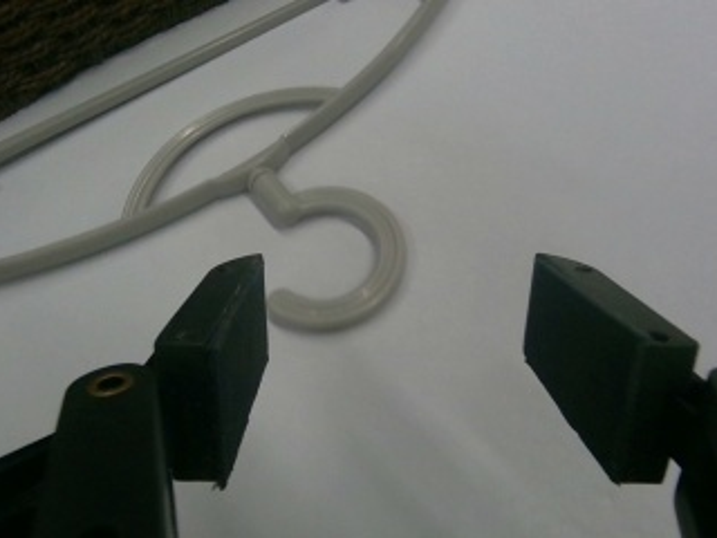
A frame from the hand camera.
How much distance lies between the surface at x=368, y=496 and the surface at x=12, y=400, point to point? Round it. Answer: 14 cm.
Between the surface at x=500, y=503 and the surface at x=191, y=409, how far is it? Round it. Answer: 12 cm.
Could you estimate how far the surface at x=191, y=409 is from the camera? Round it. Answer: 7 cm.
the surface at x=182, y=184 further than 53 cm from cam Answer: No.
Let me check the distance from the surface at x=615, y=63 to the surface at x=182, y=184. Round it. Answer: 22 cm.
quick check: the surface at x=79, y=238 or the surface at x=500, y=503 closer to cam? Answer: The surface at x=500, y=503.
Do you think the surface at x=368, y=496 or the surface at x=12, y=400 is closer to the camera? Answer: The surface at x=368, y=496.
